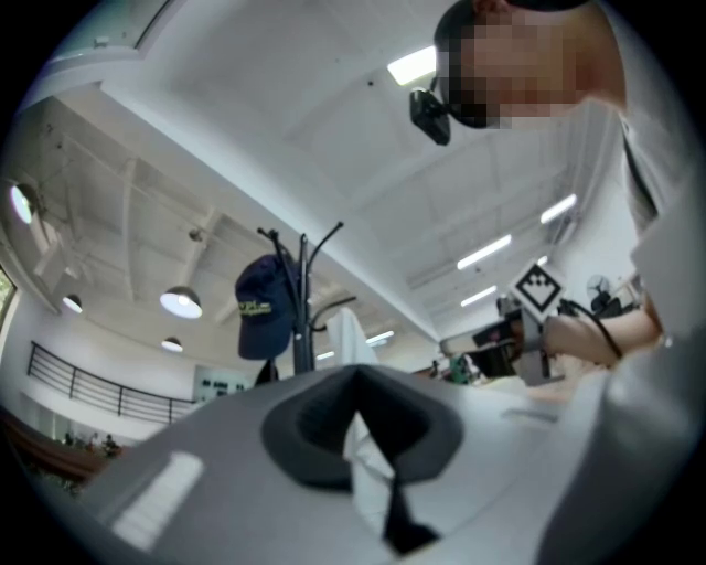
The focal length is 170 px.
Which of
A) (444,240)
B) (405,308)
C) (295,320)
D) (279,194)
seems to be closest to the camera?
(295,320)

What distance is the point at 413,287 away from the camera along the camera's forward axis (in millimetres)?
4437

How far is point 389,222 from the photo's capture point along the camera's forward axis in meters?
2.926

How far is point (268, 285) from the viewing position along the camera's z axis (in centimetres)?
34.4

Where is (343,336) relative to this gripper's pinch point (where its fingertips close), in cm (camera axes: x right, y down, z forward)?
(-2.9, 5.0, 20.2)

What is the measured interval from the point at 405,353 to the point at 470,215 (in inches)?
189.59

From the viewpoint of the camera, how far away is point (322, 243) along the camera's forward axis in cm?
53.8

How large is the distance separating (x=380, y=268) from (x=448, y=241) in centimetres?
213.7

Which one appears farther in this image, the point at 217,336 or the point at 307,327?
the point at 217,336

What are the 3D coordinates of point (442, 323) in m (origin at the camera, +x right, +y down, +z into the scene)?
(3.222, 1.517, 5.570)

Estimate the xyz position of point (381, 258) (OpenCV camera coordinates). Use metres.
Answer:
(0.463, -0.417, 2.871)

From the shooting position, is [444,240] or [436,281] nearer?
[444,240]

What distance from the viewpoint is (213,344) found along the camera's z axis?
3891 mm

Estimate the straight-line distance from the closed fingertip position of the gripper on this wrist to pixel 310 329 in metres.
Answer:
0.311

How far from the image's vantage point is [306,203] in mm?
1393

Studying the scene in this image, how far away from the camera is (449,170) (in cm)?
217.9

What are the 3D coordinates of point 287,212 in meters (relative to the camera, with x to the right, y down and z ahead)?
(-0.464, -0.484, 1.050)

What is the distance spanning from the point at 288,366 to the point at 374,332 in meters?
3.531

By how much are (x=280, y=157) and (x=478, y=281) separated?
6.223 meters

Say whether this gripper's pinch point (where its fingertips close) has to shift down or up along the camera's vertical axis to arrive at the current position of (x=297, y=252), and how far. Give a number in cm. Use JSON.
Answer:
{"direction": "up", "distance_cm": 27.2}

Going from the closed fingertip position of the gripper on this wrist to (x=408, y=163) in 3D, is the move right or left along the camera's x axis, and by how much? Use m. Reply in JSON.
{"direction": "right", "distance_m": 0.794}

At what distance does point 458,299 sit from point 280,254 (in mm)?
6442

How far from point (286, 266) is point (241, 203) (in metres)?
0.757

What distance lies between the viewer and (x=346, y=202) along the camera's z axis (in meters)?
2.512

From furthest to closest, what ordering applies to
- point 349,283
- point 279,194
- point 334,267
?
point 349,283, point 334,267, point 279,194

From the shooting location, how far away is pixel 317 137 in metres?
1.668
